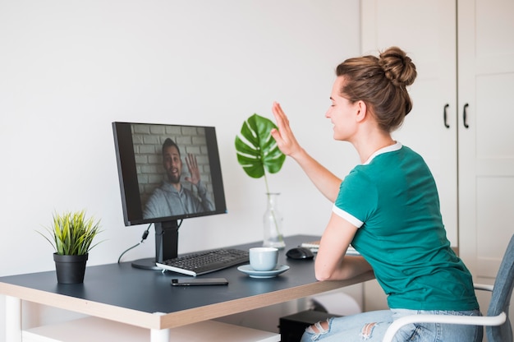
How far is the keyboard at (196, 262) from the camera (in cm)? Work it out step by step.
Edges: (159, 268), (248, 251)
Actual span across the line of sight ≈ 29.3 cm
Span in pixels = √((248 − 159)² + (268 − 251)²) = 91 px
Focal length ≈ 640 px
Depth = focal length × actual span / span in pixels = 640 × 29.3 / 91 = 206.1 cm
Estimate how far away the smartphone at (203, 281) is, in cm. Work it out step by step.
Edges: (171, 282), (228, 281)
Actual span across the line of sight ≈ 16.1 cm
Span in pixels = √((228 − 171)² + (282 − 281)²) = 57 px
Depth = focal length × actual span / span in pixels = 640 × 16.1 / 57 = 180.8 cm
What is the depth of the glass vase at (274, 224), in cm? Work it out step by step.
Edges: (274, 192), (274, 247)
Actual span across the line of sight ≈ 22.5 cm
Span in pixels = 247 − 192 = 55 px
Depth = focal length × actual span / span in pixels = 640 × 22.5 / 55 = 261.8 cm
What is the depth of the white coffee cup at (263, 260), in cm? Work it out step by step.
Edges: (248, 258), (278, 258)
Actual span across the line of sight ≈ 8.8 cm
Span in pixels = 278 − 248 = 30 px
Depth = focal length × actual span / span in pixels = 640 × 8.8 / 30 = 187.7 cm
